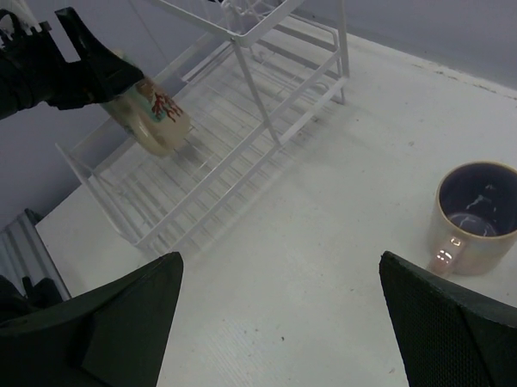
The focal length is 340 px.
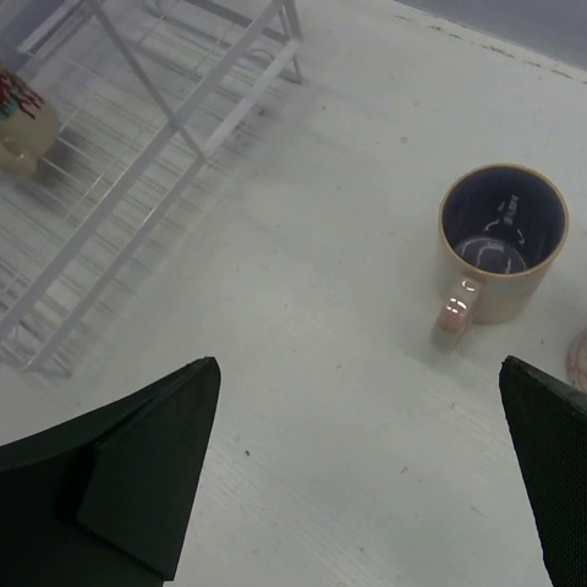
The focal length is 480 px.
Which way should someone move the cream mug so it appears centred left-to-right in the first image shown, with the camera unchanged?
left

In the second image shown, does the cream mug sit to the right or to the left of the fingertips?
right

